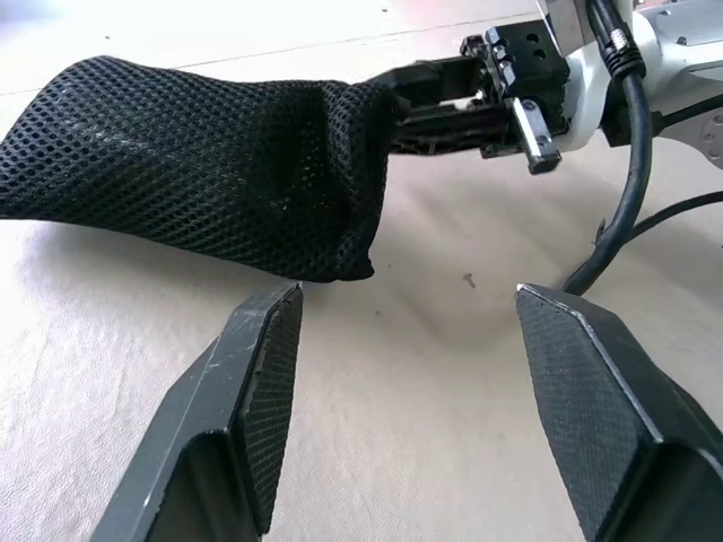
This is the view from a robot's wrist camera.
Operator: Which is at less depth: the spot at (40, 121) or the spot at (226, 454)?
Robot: spot at (226, 454)
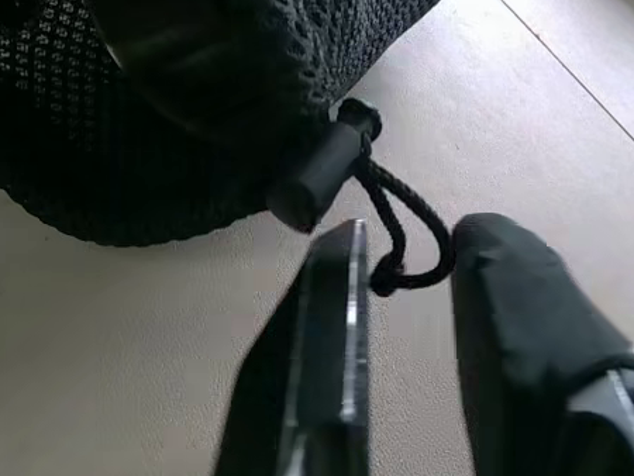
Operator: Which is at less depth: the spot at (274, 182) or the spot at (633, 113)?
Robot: spot at (274, 182)
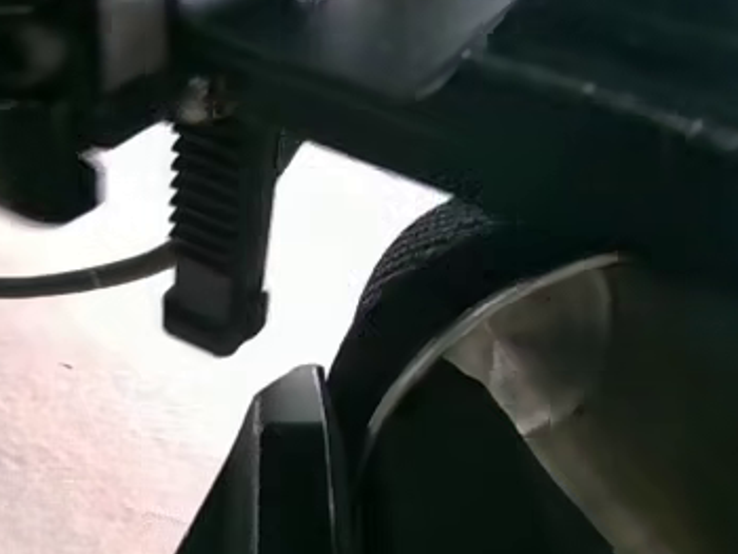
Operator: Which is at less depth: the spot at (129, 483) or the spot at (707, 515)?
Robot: spot at (707, 515)
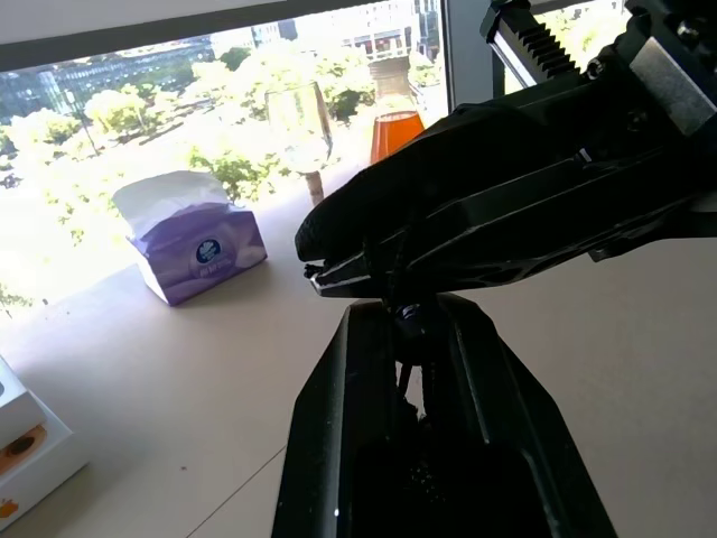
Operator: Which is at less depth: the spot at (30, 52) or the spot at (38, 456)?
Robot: spot at (38, 456)
